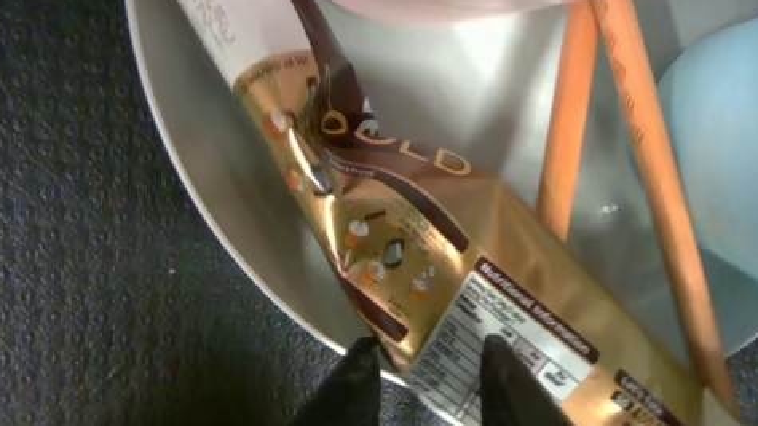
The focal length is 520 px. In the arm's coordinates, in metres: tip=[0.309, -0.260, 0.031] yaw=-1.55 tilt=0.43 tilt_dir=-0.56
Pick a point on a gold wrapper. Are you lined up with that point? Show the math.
Gold wrapper: at (401, 236)
Spot straight below the gripper: (429, 362)
Offset right in the image ≈ -0.005 m
Offset up in the image ≈ 0.024 m
Image right, in the arm's axes = (cos(yaw), sin(yaw)) = (cos(-1.55), sin(-1.55)) = (0.021, -1.000)
Image up, in the arm's axes = (-sin(yaw), cos(yaw)) = (1.000, 0.021)
Move = offset right × image right + offset up × image up = -0.005 × (0.021, -1.000) + 0.024 × (1.000, 0.021) = (0.024, 0.006) m
New position = tip + move = (0.309, -0.260) + (0.024, 0.006) = (0.333, -0.254) m
Length of the move = √(0.024² + 0.006²) = 0.025 m
Lined up (within 0.02 m)? 0.025 ≥ 0.02, so no
